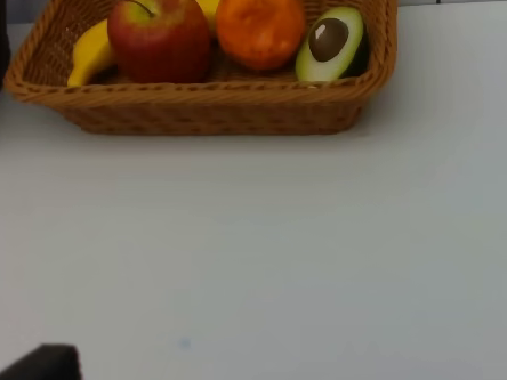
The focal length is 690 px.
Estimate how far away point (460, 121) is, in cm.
54.9
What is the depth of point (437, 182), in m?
0.508
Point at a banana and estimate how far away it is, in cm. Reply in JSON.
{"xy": [94, 57], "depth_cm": 55.8}
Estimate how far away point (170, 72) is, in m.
0.550
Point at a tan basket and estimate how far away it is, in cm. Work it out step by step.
Location: (239, 100)
Endpoints: (17, 53), (395, 41)
Size in pixels = √((395 − 17)² + (53 − 41)²) = 378 px
Real size ≈ 29.1 cm
Distance = focal length × real size ÷ size in pixels = 690 × 29.1 ÷ 378 = 53.1 cm
